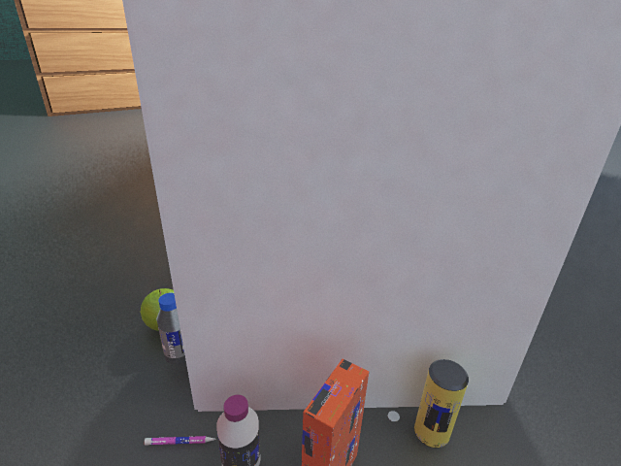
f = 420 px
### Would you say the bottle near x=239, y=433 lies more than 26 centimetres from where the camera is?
Yes.

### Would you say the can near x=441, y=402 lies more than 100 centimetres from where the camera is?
No.

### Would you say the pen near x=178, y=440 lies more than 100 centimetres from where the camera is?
No.

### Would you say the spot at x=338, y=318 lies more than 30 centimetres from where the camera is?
Yes.

